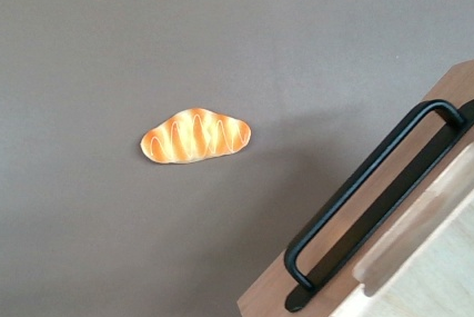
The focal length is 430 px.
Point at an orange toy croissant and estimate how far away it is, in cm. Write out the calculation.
Position in the image: (195, 138)
Endpoints: (140, 146), (246, 123)
Span in the image = √((246 - 140)² + (146 - 123)²) = 108 px
True span ≈ 13.6 cm
Depth = focal length × true span / span in the image = 430 × 13.6 / 108 = 54.1 cm
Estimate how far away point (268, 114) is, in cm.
55.2
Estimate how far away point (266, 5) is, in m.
0.529
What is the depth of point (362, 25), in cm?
54.2
